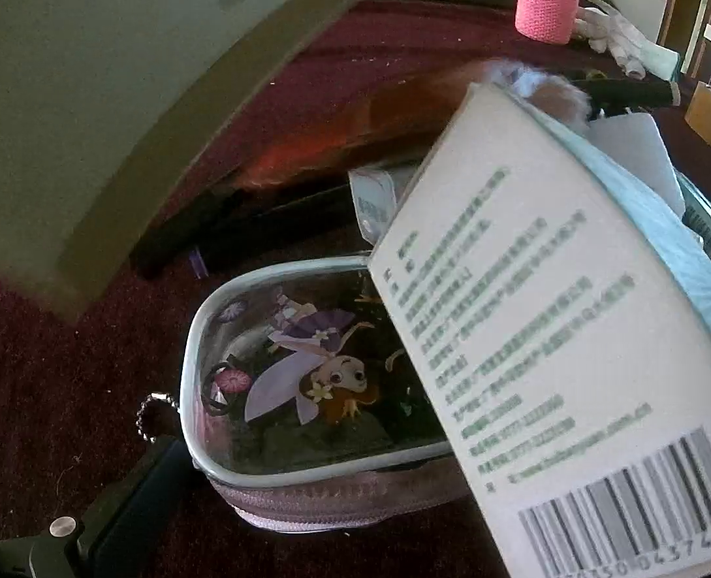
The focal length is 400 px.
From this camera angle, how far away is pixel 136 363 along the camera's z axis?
131mm

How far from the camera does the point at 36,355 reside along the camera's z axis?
13.3 cm

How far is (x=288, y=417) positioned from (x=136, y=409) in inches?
2.68

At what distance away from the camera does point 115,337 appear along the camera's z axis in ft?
0.452

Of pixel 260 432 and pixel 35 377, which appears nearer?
pixel 260 432

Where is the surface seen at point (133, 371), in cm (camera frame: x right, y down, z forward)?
(-8.1, 2.9, 12.8)

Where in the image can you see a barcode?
(632,513)

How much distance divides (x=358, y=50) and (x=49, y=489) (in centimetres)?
39.3

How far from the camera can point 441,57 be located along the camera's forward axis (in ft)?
1.054

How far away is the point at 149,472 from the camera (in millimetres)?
83

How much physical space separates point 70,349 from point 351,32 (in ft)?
1.338

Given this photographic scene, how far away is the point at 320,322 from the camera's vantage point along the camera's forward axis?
10.3 centimetres

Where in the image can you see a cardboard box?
(50, 61)

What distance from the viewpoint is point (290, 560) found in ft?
0.297

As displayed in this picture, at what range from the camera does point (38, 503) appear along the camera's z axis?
0.094 m

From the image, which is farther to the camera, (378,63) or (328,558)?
(378,63)

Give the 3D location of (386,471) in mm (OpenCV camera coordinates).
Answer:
(7, 40, 82)

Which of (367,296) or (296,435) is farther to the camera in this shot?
(367,296)

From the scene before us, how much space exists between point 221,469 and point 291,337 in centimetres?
3.8

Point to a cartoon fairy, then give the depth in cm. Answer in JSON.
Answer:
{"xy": [292, 394], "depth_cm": 9.3}
